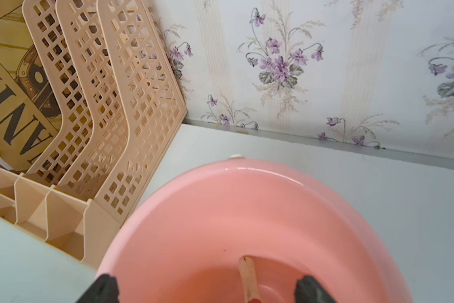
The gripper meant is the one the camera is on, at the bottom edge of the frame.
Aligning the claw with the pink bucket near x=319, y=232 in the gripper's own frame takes 101 millimetres to the right and 87 millimetres down.
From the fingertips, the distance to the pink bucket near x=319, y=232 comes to 175 millimetres.
